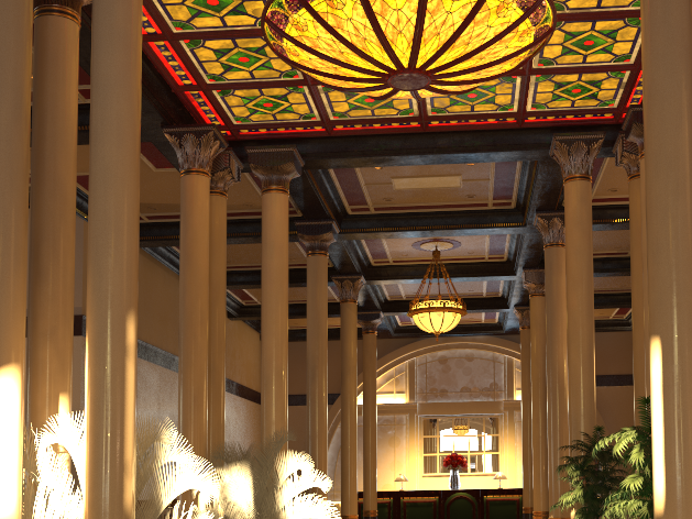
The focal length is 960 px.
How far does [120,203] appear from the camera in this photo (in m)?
7.04

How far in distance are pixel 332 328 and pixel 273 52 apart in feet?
59.0

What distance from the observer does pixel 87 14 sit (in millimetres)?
9744

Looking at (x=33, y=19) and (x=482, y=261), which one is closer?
(x=33, y=19)

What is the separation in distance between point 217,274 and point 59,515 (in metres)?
5.92

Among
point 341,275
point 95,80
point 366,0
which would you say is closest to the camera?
point 95,80

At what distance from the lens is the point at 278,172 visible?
12.9 m

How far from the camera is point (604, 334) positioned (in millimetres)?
27894

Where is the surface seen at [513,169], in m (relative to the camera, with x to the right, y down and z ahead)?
(2.51, -1.33, 14.69)

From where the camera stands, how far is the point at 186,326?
1173 centimetres

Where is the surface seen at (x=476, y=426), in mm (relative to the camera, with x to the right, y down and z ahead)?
(3925, 4884, 27706)

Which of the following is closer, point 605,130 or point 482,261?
point 605,130

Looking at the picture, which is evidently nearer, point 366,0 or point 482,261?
point 366,0

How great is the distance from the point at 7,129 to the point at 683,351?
198 inches

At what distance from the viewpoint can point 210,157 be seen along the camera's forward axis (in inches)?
485

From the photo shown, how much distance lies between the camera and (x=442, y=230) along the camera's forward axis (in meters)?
16.8

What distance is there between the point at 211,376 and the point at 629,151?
6008mm

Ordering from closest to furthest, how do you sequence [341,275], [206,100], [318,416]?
[206,100], [318,416], [341,275]

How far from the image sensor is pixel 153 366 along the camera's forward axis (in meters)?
19.0

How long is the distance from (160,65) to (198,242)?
2077 mm

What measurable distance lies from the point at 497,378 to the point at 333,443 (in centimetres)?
522

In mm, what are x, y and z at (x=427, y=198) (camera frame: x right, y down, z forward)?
(1338, -981, 16071)

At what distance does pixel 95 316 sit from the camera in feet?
22.5
